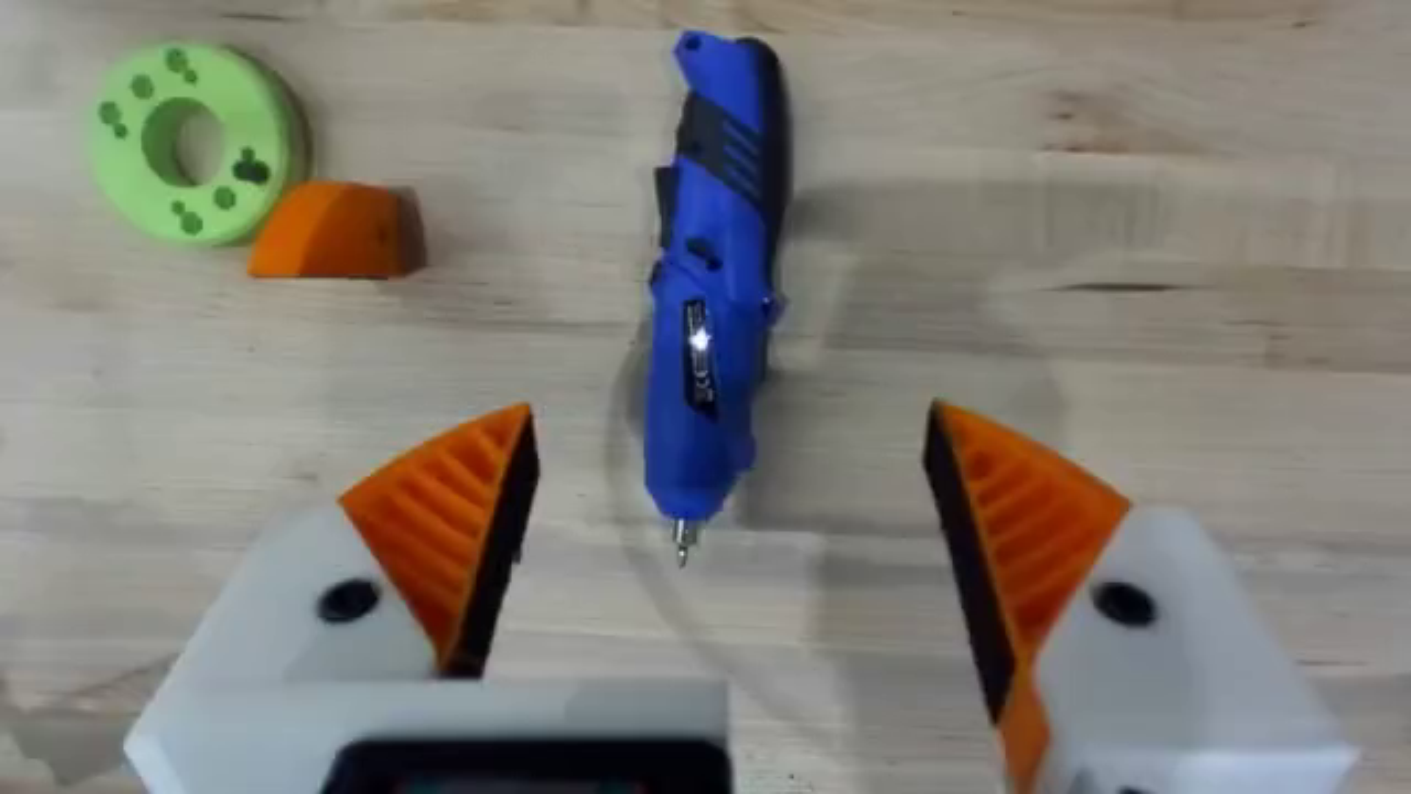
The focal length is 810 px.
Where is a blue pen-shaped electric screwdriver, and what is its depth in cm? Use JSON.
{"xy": [722, 184], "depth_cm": 32.6}
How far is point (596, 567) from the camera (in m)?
0.388
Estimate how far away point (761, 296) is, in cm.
33.5
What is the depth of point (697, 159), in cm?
32.8
